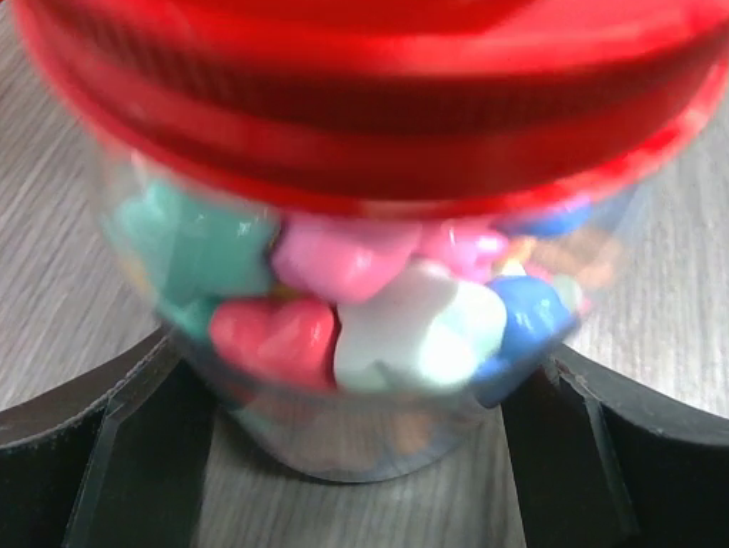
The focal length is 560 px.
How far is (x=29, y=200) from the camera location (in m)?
0.17

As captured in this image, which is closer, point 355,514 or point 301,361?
point 301,361

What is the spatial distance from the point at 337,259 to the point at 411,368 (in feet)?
0.05

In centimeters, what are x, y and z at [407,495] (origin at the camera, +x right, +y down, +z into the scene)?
(1.1, 5.4, 13.8)

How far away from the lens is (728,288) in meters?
0.17

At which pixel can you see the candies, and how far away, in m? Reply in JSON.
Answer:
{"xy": [343, 296], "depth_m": 0.072}

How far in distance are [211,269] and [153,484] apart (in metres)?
0.05

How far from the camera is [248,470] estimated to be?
0.14 meters

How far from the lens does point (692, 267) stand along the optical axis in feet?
0.57

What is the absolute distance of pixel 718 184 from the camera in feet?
0.63

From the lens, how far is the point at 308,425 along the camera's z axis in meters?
0.10

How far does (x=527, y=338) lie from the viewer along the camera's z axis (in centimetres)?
7.8

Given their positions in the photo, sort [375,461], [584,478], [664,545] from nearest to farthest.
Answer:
[664,545], [584,478], [375,461]

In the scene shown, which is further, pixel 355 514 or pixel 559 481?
pixel 355 514

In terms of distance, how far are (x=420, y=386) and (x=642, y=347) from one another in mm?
115

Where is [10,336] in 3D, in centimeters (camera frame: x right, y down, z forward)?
(-9.5, 1.7, 15.1)

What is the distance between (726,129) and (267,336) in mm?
207

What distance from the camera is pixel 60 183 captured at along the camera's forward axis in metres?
0.17
